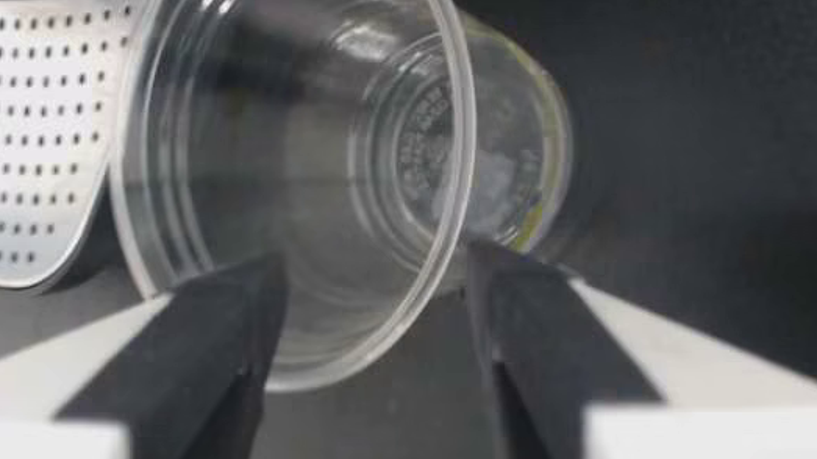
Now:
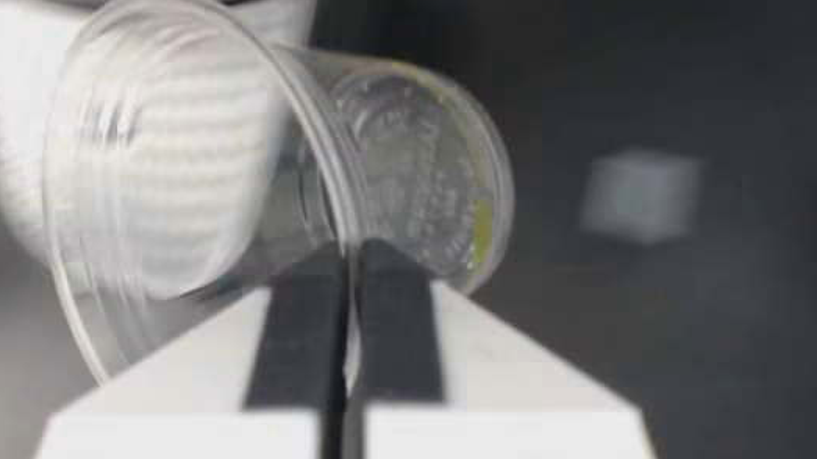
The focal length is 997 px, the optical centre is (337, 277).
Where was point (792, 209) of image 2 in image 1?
[577, 213]
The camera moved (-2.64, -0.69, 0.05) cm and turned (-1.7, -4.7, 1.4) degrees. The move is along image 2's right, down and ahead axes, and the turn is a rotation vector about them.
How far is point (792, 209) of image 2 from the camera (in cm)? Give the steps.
In image 1: (577, 213)
Lens distortion: small
With the camera's turn undone = (577, 213) rotated by (1.7, 4.7, -1.4) degrees = (664, 174)
Disparity in x = 664 - 792 = -128 px
Pixels from centre = 664 - 337 = 327 px
Depth = (focal length · move right - pixels from centre · move ahead) / disparity = (997 · (-2.64) - 327 · 0.05) / (-128) = (-2632.08 - 16.35) / (-128) = -2648.43 / (-128) = 20.7 cm
